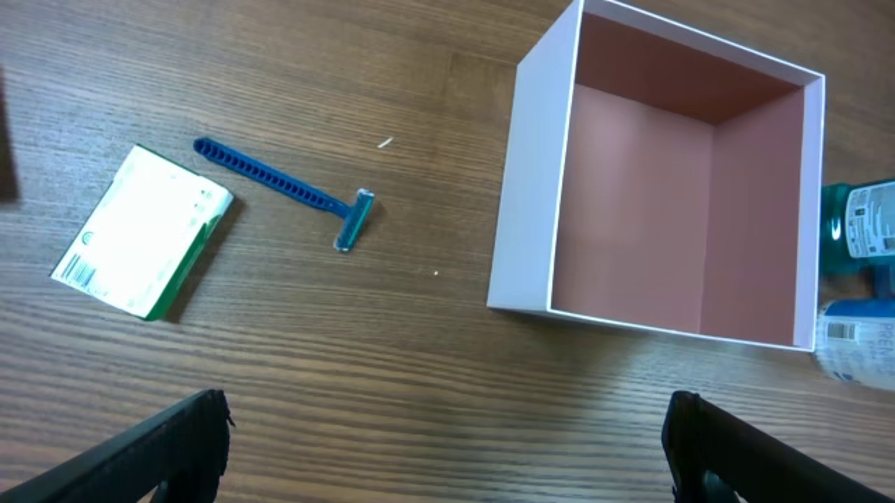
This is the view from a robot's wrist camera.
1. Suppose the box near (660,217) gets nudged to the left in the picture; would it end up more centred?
Yes.
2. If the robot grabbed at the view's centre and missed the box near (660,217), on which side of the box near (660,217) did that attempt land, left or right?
Left.
